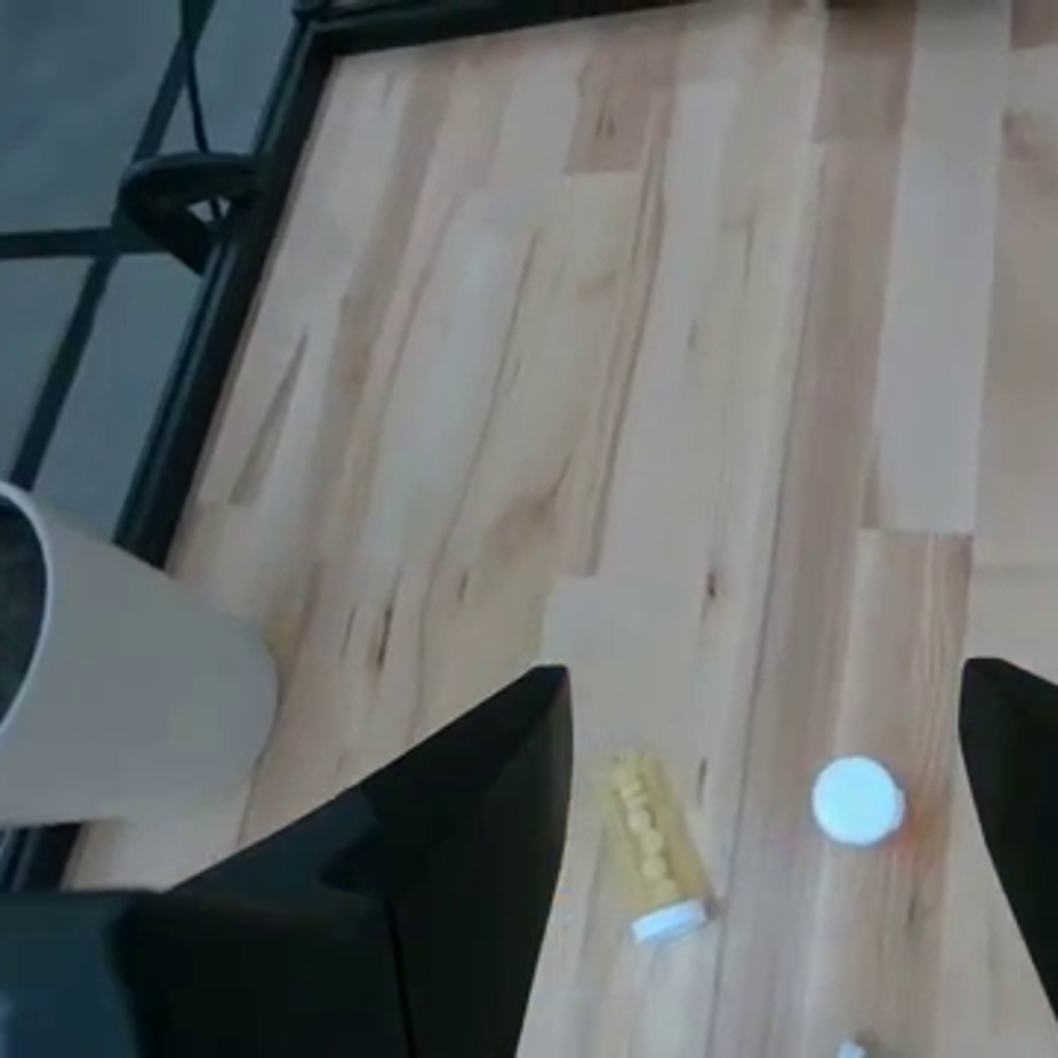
Query: The white cap located at (856, 792) is not as close as the yellowish bottle located at (653, 853) to which side edge of the photo, right or left?
A: right B: left
Result: B: left
Query: Would pushing the white cap located at (856, 792) to the left, as seen from the camera, move it toward the yellowish bottle located at (653, 853)?
A: no B: yes
Result: B: yes
